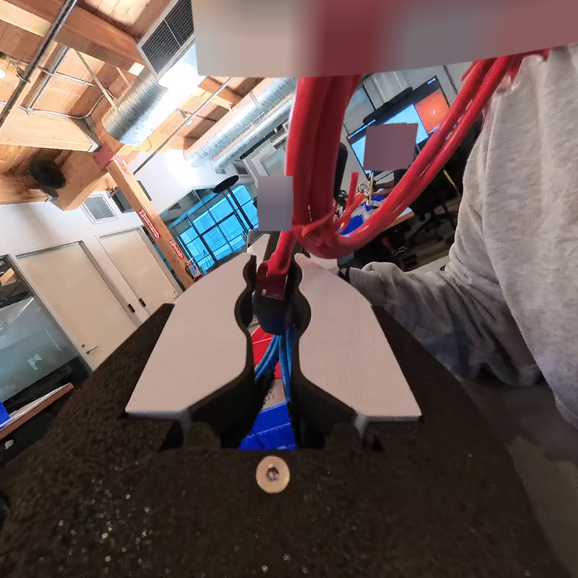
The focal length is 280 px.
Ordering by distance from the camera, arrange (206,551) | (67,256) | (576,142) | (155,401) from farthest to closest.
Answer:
(67,256) → (576,142) → (155,401) → (206,551)

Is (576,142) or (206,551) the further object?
(576,142)

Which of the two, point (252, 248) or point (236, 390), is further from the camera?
point (252, 248)

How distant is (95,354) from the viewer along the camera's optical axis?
373.9 centimetres

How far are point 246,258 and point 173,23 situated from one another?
2.985 m

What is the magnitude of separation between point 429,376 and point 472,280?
0.993ft

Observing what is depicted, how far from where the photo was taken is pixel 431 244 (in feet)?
10.285

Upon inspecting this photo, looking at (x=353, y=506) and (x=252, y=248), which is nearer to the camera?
(x=353, y=506)

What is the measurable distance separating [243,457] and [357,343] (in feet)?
0.144

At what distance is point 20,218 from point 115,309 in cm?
169.2

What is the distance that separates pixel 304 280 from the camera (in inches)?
4.20

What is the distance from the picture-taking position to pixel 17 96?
1.952 m

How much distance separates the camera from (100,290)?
413.5 cm

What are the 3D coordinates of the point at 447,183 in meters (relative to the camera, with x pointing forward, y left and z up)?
(3.005, -1.624, 1.092)

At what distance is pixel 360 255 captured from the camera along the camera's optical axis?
2103 millimetres

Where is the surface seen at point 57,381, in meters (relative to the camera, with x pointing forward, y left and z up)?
(3.248, 2.774, -1.108)

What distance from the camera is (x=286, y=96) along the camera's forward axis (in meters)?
4.736

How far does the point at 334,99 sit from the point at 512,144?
0.849ft

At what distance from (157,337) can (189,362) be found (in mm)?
14

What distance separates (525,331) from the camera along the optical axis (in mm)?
261

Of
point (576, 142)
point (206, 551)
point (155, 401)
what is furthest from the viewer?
point (576, 142)

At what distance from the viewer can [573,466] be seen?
0.248m

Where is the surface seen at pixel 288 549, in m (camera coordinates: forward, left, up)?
(0.043, 0.000, -0.038)
